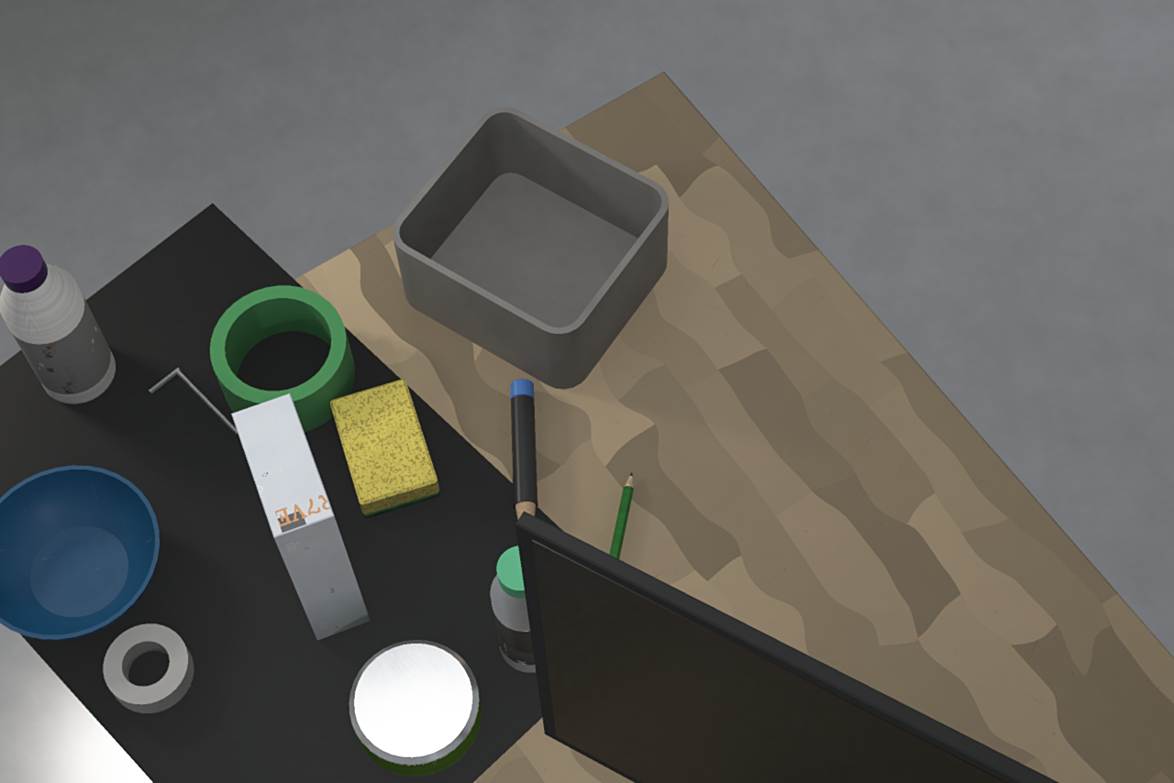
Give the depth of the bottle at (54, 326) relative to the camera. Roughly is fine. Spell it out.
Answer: one hundred thirty centimetres
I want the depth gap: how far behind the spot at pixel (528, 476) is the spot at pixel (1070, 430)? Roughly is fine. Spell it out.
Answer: seventy-three centimetres
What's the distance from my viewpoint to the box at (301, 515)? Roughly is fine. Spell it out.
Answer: one hundred fifteen centimetres
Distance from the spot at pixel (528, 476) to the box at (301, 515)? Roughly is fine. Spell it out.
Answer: twenty-three centimetres
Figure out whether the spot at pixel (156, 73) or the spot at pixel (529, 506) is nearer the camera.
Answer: the spot at pixel (529, 506)
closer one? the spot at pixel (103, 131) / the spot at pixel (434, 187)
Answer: the spot at pixel (434, 187)
